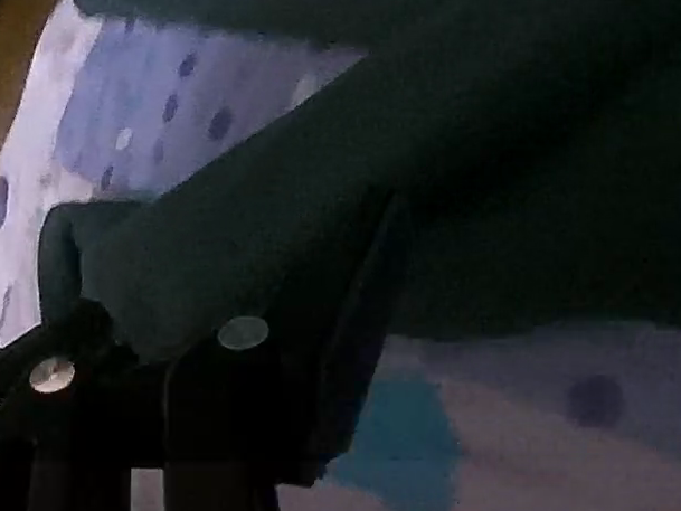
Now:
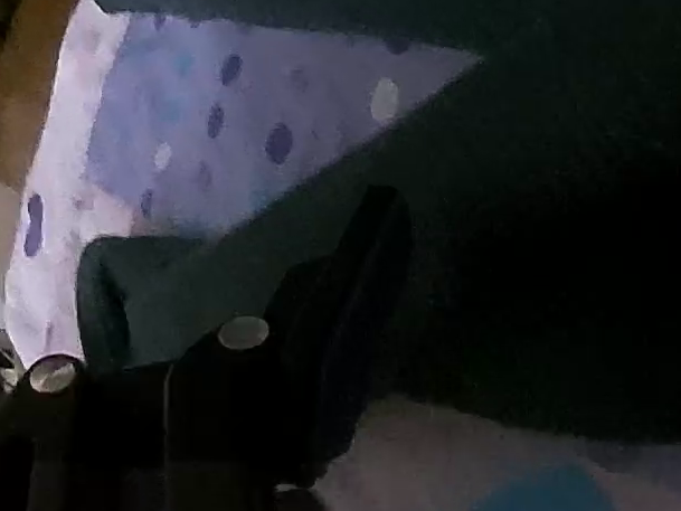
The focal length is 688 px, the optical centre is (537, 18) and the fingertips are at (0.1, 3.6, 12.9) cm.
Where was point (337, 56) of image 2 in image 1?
[273, 55]
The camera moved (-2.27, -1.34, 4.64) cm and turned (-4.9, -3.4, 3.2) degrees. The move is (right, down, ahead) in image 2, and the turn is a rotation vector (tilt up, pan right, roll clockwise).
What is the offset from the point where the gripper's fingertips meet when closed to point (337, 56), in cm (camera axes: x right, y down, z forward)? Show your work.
In image 1: (273, 55)
Lens distortion: large, but it mostly cancels out here
Without the rotation = (273, 55) rotated by (4.9, 3.4, -3.2) degrees = (320, 9)
Disparity in y = 9 − 56 = -47 px
Pixels from centre = 9 − 18 = -9 px
Depth = (focal length × move down − pixels from centre × move ahead) / disparity = (688 × (-1.34) − (-9) × 4.64) / (-47) = (-921.92 − (-41.76)) / (-47) = -880.16 / (-47) = 18.7 cm
Right of the camera ≈ -5.6 cm
Down from the camera ≈ 1.1 cm
From the fingertips = (right, down, depth) − fingertips = (-5.6, 1.1, 18.7) − (0.1, 3.6, 12.9) = (-5.7, -2.5, 5.8) cm
Would the fingertips close on that exact spot? no
